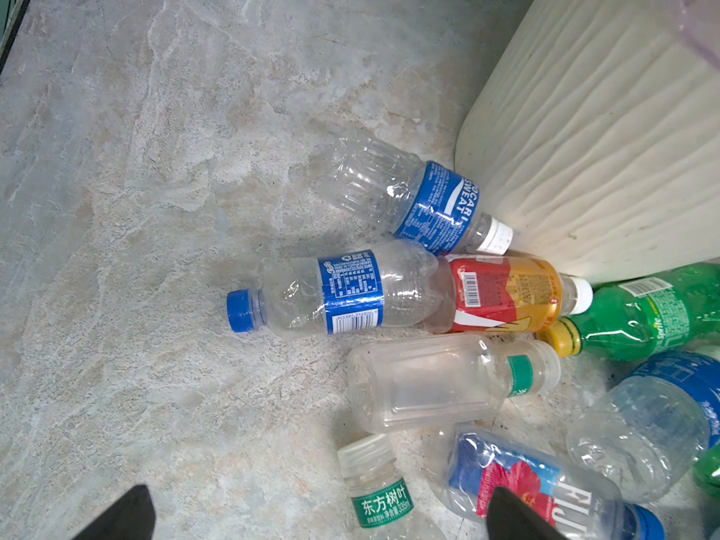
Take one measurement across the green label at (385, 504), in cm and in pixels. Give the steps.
Physical span: about 3.9 cm
Edge pixels: (356, 515), (410, 495)
Span in the image = sqrt((410 - 356)^2 + (515 - 495)^2) = 58 px
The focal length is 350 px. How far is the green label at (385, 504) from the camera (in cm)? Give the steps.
Distance = focal length * physical span / span in the image = 350 * 3.9 / 58 = 23.5 cm
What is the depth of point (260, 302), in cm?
25.8
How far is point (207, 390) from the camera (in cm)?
27.3
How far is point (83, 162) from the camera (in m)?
0.304
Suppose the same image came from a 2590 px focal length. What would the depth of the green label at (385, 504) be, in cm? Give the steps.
Distance = focal length * physical span / span in the image = 2590 * 3.9 / 58 = 174.2 cm
